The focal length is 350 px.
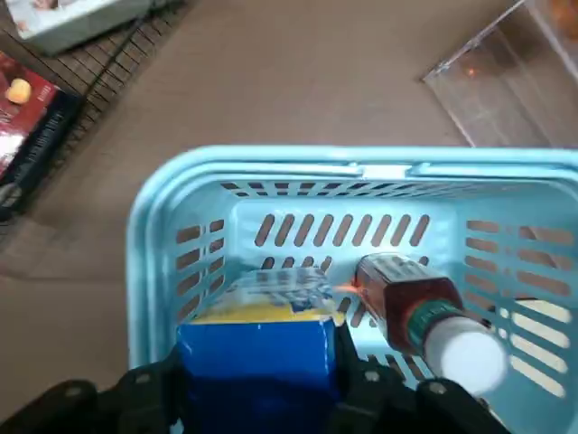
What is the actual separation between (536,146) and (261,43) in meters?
0.330

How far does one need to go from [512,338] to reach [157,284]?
302 mm

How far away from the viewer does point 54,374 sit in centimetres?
40.0

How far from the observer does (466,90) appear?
0.386 m

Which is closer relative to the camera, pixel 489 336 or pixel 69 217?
pixel 489 336

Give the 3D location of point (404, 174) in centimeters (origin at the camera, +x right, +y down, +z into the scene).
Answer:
(7.2, -2.9, 22.4)

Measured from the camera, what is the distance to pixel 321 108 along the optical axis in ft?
1.263

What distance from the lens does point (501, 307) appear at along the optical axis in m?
0.322

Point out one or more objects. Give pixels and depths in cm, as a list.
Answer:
- bottle (420, 316): 23.9 cm
- blue packet (257, 357): 11.6 cm

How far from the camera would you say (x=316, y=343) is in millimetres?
115

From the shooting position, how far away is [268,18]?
1.236 feet

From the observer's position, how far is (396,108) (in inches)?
15.22

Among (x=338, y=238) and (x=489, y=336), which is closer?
(x=489, y=336)

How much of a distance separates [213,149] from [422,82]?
0.283 meters

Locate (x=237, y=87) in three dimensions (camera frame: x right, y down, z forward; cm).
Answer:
(-5.9, -14.6, 38.2)

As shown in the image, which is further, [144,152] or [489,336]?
[144,152]

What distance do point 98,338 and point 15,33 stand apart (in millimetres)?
343

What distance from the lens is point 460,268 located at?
38.4 cm
